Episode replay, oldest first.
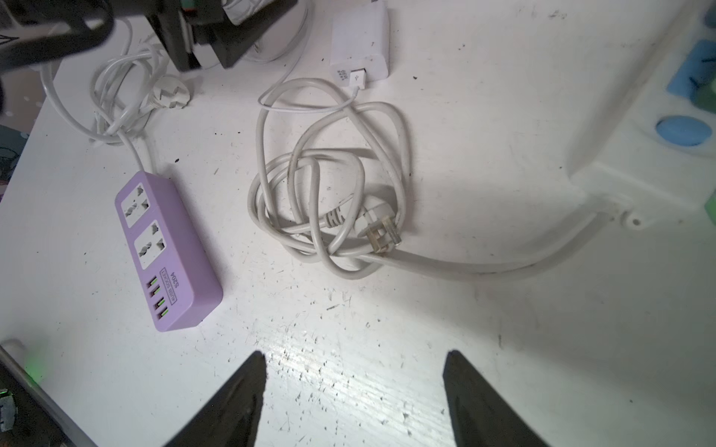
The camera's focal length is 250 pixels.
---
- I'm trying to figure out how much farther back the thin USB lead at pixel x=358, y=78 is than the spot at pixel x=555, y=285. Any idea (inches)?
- 2.5in
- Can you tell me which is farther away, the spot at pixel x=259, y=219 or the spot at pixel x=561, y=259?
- the spot at pixel x=259, y=219
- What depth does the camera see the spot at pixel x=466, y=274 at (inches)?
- 7.0in
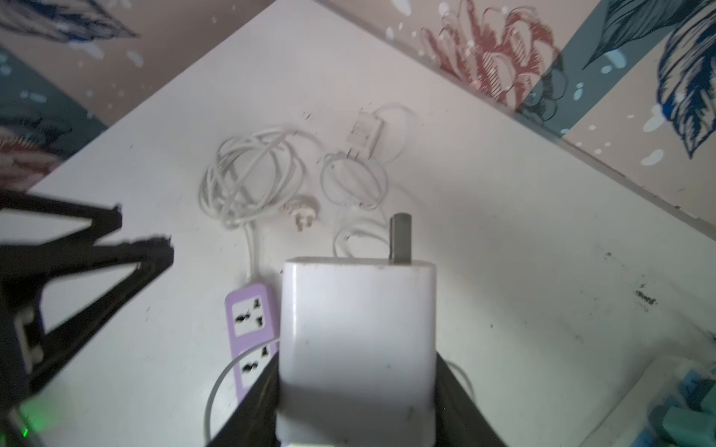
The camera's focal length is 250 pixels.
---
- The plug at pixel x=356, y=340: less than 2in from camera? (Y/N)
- N
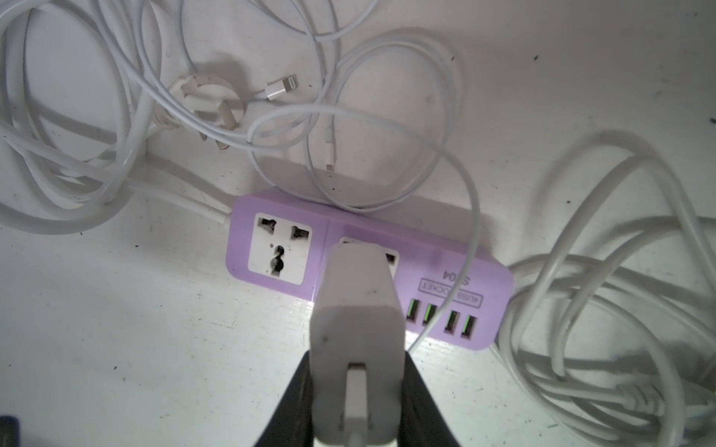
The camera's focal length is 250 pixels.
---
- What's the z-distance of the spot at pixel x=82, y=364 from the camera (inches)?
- 8.4in
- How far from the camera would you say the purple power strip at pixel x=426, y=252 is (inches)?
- 5.3in
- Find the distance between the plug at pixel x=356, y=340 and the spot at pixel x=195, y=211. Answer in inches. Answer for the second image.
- 14.6in
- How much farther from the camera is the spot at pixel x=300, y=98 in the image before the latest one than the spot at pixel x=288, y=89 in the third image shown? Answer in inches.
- 10.9in
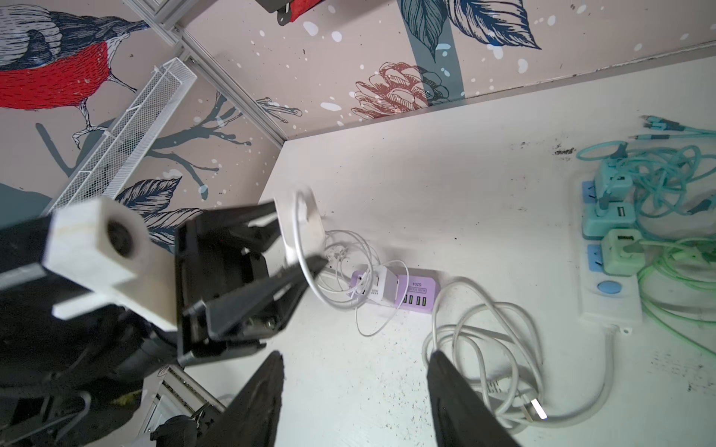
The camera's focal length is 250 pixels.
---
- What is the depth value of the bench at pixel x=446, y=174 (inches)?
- 20.0in
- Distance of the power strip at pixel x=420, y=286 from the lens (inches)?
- 16.0in
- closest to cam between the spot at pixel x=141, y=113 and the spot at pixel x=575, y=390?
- the spot at pixel x=575, y=390
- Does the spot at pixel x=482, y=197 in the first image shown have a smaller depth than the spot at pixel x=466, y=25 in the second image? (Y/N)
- Y
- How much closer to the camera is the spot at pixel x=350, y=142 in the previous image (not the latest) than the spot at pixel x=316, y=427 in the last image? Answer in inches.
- 10.5in
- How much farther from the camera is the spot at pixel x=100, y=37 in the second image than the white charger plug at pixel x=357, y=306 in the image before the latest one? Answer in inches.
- 12.5in
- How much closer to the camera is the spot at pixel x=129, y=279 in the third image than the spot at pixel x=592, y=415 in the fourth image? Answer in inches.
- 3.5in
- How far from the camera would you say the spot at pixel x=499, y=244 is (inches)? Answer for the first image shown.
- 6.9in
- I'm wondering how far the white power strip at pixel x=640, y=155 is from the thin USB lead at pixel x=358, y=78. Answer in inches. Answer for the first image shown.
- 7.8in
